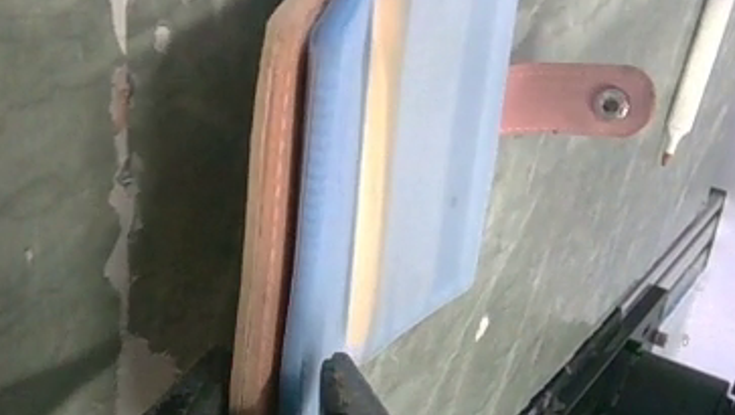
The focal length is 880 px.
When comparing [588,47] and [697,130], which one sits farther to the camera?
[697,130]

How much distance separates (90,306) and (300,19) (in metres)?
0.059

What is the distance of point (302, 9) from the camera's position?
0.477 feet

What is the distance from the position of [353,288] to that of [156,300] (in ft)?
0.135

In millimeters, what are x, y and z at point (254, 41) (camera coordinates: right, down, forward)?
(-21, -30, 160)

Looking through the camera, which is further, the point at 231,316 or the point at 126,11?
the point at 231,316

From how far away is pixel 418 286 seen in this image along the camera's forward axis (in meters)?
0.216

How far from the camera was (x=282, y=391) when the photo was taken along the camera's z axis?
0.485 feet

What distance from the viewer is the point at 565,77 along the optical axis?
225mm

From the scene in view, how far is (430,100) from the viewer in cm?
19.2

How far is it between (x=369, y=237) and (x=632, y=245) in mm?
352

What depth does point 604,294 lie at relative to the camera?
0.474 metres

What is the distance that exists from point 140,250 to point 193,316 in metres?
0.024

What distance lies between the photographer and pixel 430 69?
18.8 cm

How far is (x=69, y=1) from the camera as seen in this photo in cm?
12.2

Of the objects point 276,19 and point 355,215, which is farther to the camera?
point 355,215

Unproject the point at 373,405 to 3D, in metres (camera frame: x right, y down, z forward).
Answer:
(0.001, 0.026, 0.114)
